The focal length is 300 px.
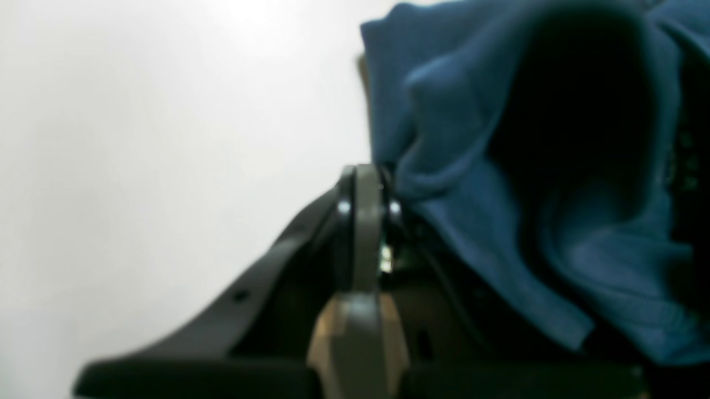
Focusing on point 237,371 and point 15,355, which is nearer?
point 237,371

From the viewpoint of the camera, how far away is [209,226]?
0.380ft

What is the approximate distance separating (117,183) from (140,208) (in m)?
0.01

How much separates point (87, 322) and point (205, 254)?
49 millimetres

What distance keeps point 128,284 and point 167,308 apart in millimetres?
17

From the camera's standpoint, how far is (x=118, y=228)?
0.11 meters

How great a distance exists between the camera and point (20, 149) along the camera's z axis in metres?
0.10

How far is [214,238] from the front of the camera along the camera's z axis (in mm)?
117

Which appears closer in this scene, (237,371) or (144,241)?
(237,371)

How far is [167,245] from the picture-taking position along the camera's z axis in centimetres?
11.3

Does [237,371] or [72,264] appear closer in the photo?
[237,371]

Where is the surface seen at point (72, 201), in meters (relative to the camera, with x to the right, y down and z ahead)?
(-0.101, 0.000, 0.104)

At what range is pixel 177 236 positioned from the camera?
11.3 centimetres

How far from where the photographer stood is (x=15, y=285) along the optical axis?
0.10m

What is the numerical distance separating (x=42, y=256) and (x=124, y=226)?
0.093ft

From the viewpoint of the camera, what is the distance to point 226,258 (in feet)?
0.39

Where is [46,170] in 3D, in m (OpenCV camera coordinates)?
(-0.108, -0.011, 0.101)

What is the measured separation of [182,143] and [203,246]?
1.56 inches

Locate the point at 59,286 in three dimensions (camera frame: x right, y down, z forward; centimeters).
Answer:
(-10.9, 3.0, 10.7)

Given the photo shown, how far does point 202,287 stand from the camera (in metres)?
0.12
